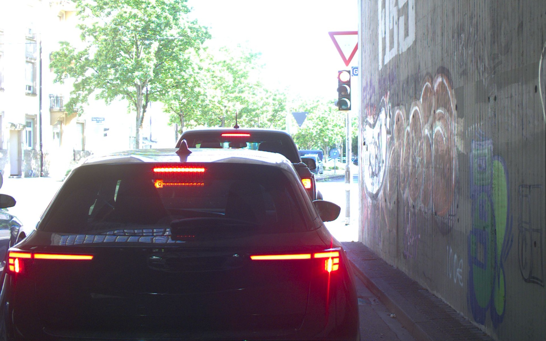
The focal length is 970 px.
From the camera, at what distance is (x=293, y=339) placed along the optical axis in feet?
14.3

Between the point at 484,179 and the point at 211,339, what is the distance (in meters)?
4.15

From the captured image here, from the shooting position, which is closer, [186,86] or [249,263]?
[249,263]

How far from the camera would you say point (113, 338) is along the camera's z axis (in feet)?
14.2

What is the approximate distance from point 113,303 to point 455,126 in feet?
17.7

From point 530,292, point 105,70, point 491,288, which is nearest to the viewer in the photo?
point 530,292

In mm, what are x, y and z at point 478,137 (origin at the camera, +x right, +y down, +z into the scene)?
(1718, -240, 8069)

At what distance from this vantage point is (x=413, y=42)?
1137cm

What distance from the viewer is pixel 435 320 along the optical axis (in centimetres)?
848

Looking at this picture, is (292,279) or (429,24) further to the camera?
(429,24)

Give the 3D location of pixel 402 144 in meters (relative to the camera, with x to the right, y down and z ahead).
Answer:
(1.64, -0.28, 12.22)

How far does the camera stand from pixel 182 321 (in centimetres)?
427

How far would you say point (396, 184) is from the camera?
1268 centimetres

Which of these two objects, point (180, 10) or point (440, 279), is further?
point (180, 10)

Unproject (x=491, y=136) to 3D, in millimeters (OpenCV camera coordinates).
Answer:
(1723, -235, 7628)

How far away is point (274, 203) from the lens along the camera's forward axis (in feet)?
15.6

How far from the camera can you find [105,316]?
428cm

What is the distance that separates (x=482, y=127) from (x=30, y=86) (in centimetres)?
5283

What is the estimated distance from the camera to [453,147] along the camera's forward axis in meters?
9.12

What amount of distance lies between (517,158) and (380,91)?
7472 millimetres

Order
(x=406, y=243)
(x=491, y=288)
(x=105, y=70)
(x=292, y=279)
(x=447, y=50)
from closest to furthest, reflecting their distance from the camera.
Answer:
(x=292, y=279)
(x=491, y=288)
(x=447, y=50)
(x=406, y=243)
(x=105, y=70)

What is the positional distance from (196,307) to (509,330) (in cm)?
349

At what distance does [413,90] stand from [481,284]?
381 cm
